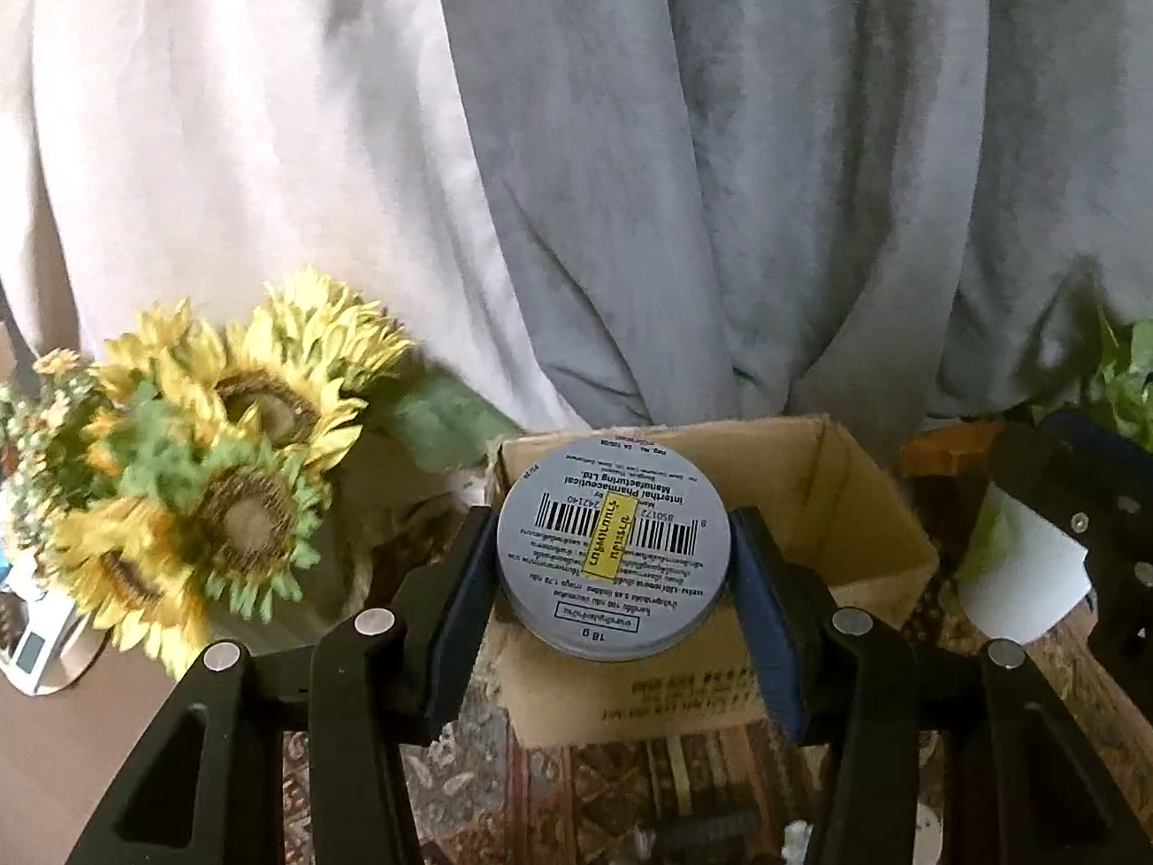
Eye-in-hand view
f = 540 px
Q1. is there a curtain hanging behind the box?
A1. yes, there is

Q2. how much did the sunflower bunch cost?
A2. Can't tell the price of the flowers from a photo.

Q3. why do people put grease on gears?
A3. It cuts friction and wear between the teeth as they mesh.

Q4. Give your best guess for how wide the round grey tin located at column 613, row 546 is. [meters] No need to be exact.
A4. 0.04

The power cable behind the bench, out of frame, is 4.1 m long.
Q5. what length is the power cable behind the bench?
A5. 4.1 m

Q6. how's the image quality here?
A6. a bit soft and grainy, bright at upper left

